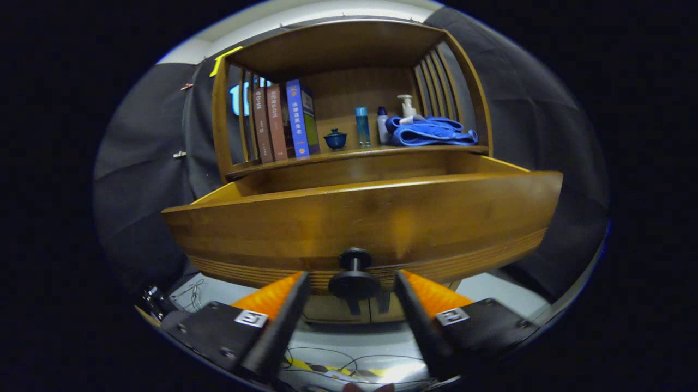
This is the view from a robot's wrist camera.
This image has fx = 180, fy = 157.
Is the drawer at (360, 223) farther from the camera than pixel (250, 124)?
no

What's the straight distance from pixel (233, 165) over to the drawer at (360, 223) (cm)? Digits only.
34.2

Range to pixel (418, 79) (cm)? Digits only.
46.2

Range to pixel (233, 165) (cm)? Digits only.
32.1

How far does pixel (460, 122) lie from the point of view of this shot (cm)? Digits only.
32.7

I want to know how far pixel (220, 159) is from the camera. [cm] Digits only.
27.8

